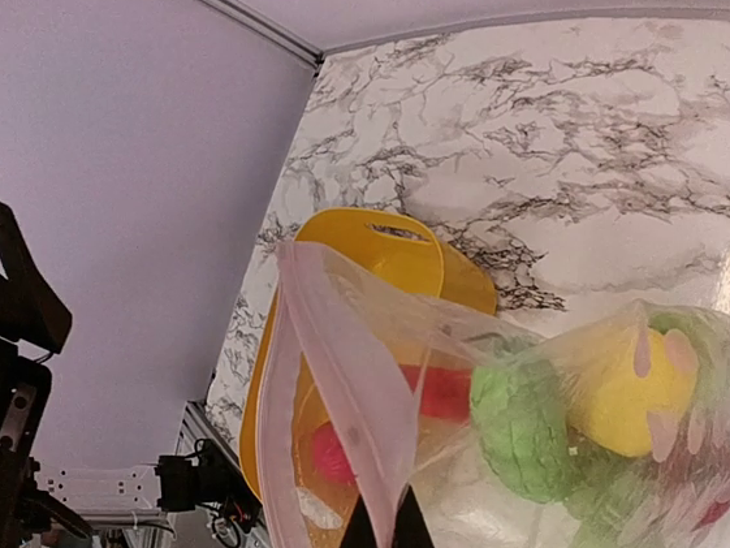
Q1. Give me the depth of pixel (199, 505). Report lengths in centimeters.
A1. 72.7 cm

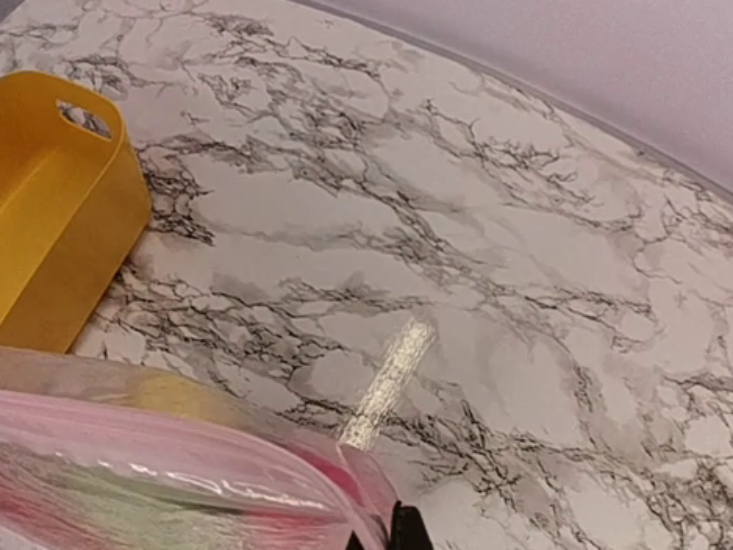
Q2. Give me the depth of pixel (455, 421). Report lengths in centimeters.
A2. 41.0 cm

